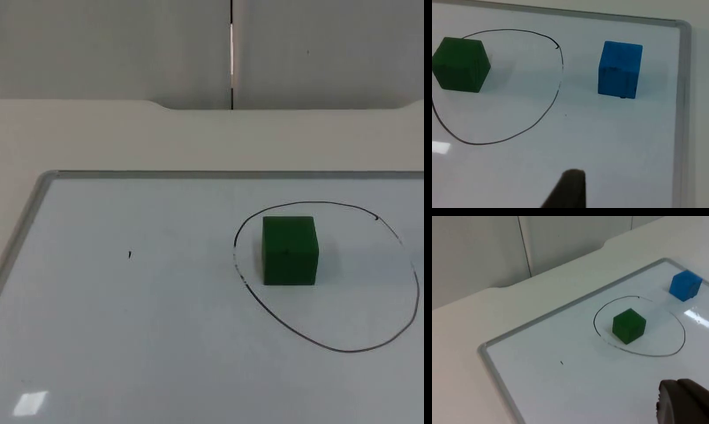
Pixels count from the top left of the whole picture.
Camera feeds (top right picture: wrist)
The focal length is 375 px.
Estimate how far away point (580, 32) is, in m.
0.58
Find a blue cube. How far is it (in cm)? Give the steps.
Location: (620, 69)
Edges: (615, 95), (622, 43)
Size in the image = √((622 − 615)² + (95 − 43)²) = 52 px
Actual size ≈ 6.9 cm
Depth = focal length × actual size ÷ size in the image = 375 × 6.9 ÷ 52 = 49.8 cm
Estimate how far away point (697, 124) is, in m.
0.47
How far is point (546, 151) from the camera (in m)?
0.44
